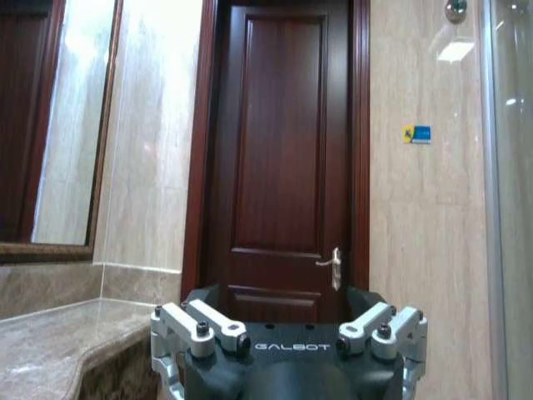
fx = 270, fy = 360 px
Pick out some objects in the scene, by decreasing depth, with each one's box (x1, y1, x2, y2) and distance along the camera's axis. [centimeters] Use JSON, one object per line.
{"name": "wood framed mirror", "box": [0, 0, 123, 265], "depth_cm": 136.5}
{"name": "dark red wooden door", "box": [205, 0, 350, 322], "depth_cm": 134.8}
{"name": "blue yellow sticker", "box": [403, 125, 431, 144], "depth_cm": 125.6}

